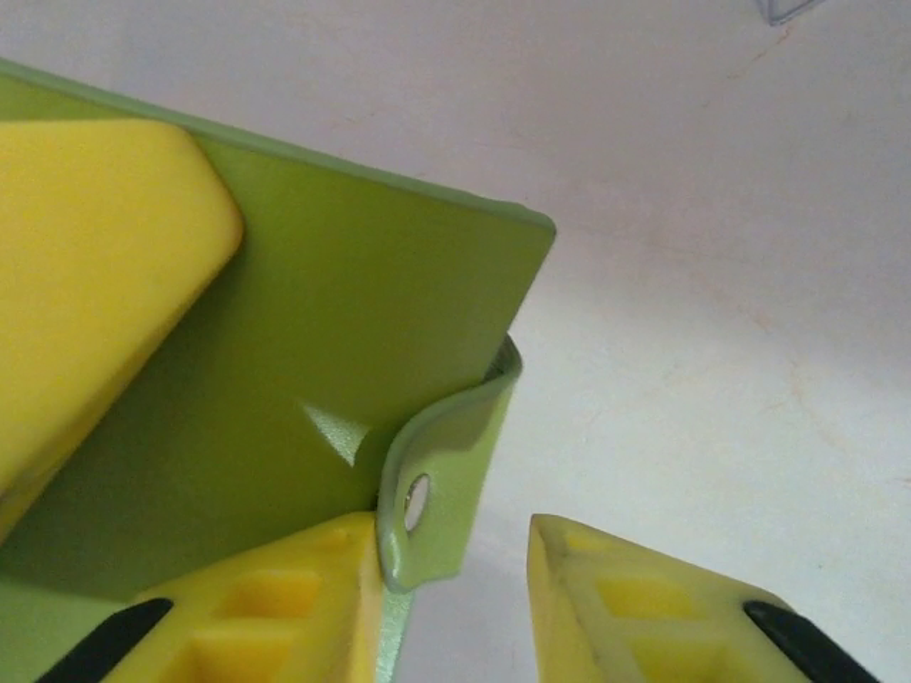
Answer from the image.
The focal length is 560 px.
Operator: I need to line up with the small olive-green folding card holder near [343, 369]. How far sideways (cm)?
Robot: 1.6 cm to the left
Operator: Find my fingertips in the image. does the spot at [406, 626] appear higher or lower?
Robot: lower
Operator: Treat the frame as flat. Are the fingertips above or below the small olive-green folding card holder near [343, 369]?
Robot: below
